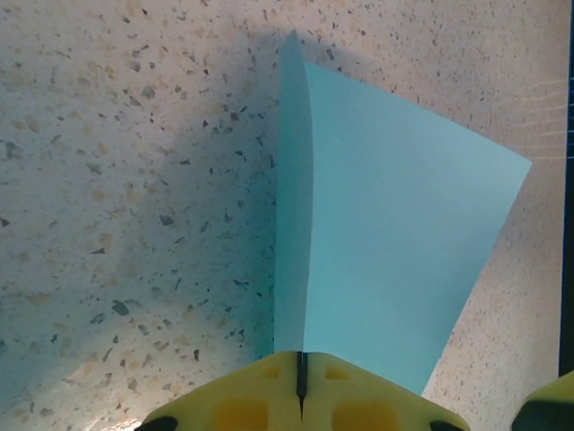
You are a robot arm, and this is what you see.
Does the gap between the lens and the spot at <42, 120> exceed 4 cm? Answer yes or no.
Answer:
Yes
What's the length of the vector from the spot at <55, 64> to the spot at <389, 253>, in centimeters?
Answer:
Straight line: 11.9 cm.
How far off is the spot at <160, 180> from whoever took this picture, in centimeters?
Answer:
Estimated at 11.3 cm.
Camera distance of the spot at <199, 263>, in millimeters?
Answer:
Depth: 122 mm.
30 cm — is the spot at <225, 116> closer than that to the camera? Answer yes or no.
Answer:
Yes
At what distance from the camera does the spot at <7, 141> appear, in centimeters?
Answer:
Roughly 8.8 cm.
